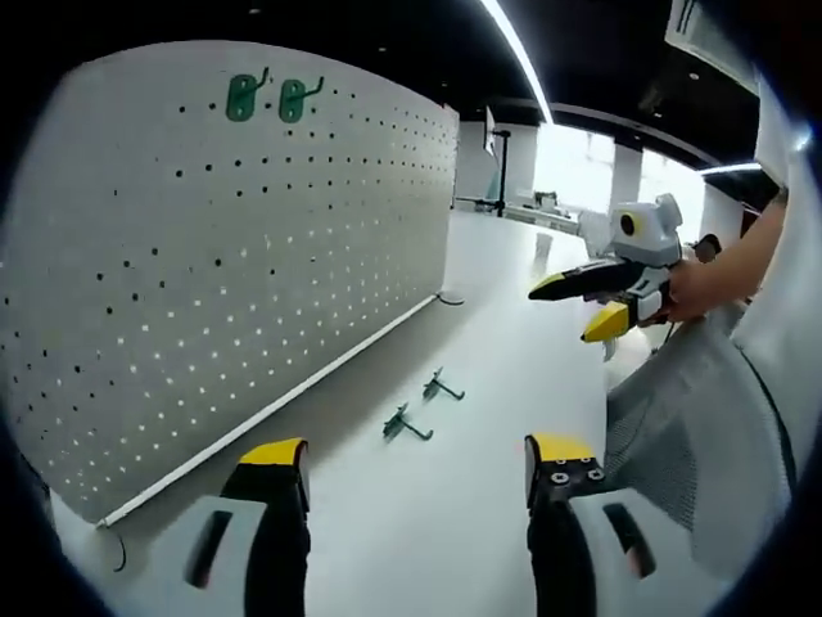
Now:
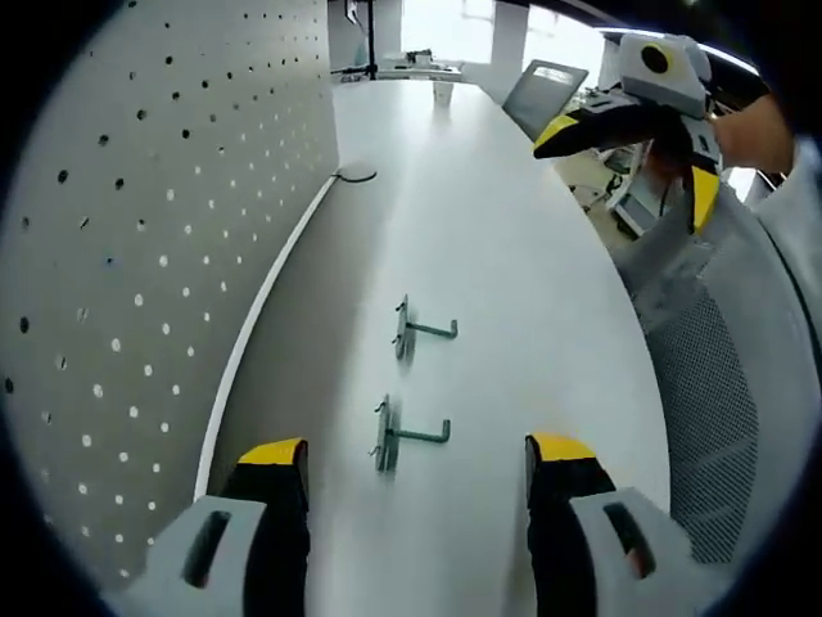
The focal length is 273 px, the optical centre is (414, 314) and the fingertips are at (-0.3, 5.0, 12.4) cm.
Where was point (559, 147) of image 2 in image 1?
[549, 295]
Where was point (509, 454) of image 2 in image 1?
[472, 462]
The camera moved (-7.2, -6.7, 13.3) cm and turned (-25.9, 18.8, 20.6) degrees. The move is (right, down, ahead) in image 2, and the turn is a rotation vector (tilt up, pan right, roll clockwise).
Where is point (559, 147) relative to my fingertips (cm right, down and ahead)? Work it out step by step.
In image 1: (549, 295)
Lens distortion: too large to triangulate
Depth ≈ 14.6 cm
Right of the camera ≈ 10.3 cm
Down from the camera ≈ -11.9 cm
From the fingertips = (right, down, depth) − fingertips = (10.3, -11.9, 14.6) − (-0.3, 5.0, 12.4) = (10.6, -16.9, 2.2) cm
Between the fingers? no
